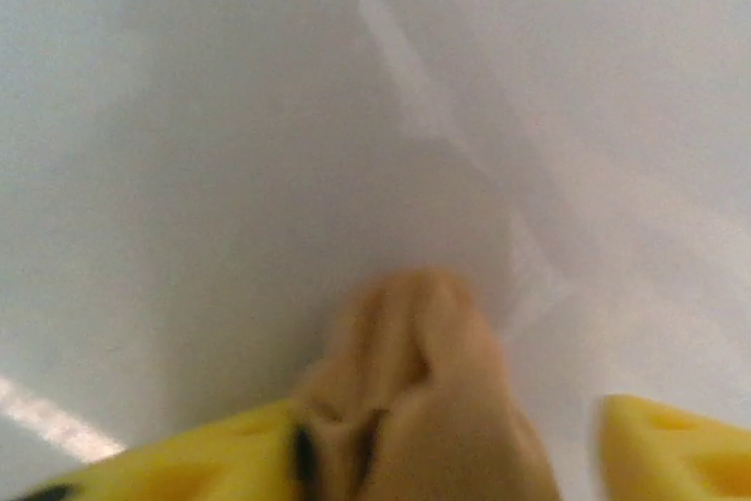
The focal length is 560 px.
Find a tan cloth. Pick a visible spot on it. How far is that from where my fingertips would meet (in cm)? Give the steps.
Where the fingertips would meet: at (458, 423), depth ≈ 9.4 cm
Tan cloth: at (435, 467), depth ≈ 7.4 cm
Ahead = object depth - fingertip depth = 7.4 - 9.4 = -2.0 cm
Right of the fingertips ≈ -0.3 cm
Down from the fingertips ≈ -0.1 cm
Straight-line distance = sqrt(ahead^2 + right^2 + down^2) = sqrt((-2.0)^2 + (-0.3)^2 + (-0.1)^2) = 2.0 cm
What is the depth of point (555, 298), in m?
0.107
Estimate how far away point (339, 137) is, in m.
0.083
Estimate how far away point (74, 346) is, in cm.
8.1
